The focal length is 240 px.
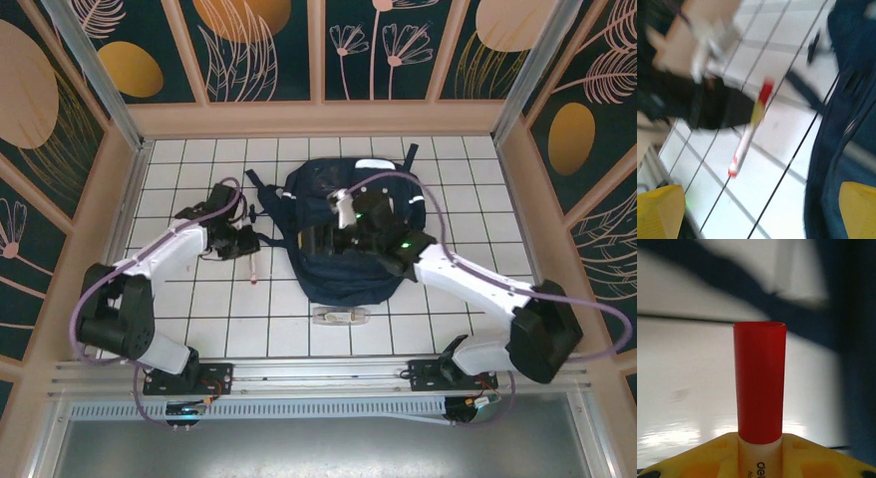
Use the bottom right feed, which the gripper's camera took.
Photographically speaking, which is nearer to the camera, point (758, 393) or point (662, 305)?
point (758, 393)

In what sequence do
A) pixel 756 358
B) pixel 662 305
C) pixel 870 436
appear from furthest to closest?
pixel 870 436 → pixel 662 305 → pixel 756 358

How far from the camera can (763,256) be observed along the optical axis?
6.00 inches

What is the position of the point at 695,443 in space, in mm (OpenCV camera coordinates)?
(-42, 59, 163)

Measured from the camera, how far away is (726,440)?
0.082 m

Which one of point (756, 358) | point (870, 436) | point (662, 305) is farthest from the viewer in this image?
point (870, 436)

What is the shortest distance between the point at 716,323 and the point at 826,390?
4.06 inches

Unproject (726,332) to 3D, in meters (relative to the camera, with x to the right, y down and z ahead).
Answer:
(-0.019, -0.017, 0.154)

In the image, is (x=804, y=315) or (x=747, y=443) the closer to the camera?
(x=747, y=443)

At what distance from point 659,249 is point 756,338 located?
10.0 centimetres

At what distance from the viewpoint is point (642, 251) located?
12.8 cm

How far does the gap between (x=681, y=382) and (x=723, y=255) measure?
83 millimetres

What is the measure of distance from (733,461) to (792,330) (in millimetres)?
118

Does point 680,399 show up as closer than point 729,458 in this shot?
No

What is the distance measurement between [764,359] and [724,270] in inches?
3.78

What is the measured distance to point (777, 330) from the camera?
0.222 ft

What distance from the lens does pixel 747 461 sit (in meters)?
0.077

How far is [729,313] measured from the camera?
0.153 metres

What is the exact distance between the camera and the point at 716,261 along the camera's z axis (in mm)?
143

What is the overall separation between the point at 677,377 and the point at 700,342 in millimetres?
26

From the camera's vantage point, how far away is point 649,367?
14.3 cm

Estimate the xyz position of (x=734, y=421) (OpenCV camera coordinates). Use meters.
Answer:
(-0.016, 0.044, 0.170)

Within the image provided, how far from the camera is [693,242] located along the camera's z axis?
0.136 m
